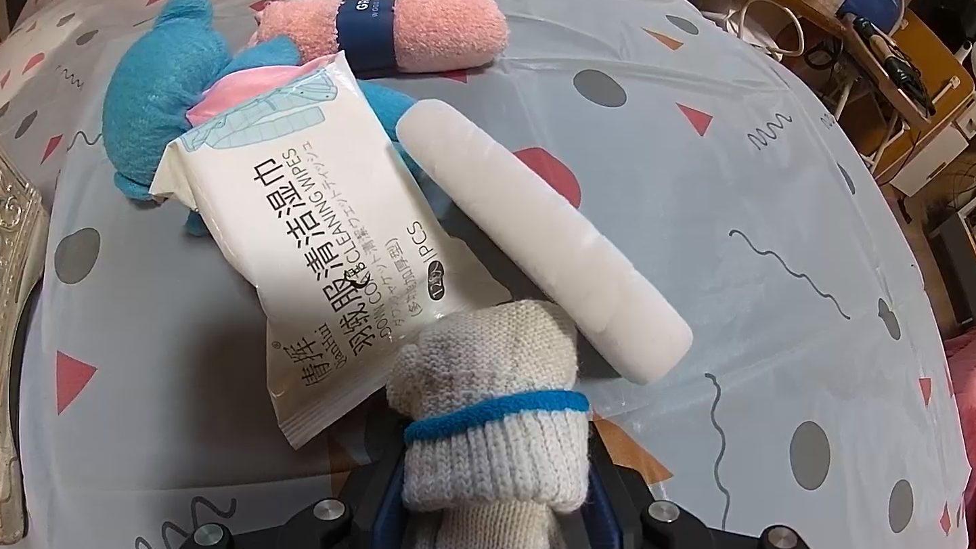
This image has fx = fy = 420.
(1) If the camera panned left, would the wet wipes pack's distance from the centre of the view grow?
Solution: No.
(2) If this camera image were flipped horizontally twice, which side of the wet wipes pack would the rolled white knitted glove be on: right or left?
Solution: Right.
